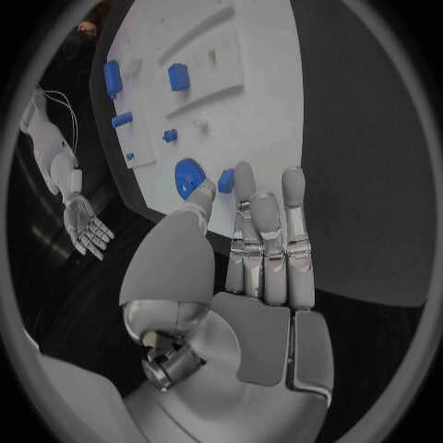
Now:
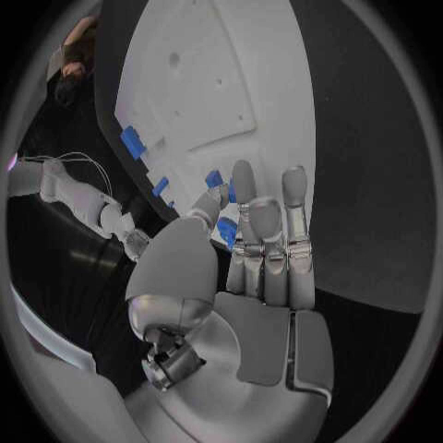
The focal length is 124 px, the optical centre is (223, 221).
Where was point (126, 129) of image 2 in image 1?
[111, 62]
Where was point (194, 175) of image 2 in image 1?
[160, 97]
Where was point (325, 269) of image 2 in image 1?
[322, 241]
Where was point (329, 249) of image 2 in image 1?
[330, 192]
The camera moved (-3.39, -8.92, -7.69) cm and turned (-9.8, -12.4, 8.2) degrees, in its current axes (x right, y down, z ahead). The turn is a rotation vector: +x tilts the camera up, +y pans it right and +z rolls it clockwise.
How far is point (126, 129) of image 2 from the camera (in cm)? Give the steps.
Same point in image 1: (111, 62)
Lens distortion: too large to triangulate
Estimated depth ~ 18.9 cm
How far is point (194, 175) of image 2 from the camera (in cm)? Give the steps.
Same point in image 1: (160, 97)
Lens distortion: too large to triangulate
Estimated depth ~ 20.2 cm
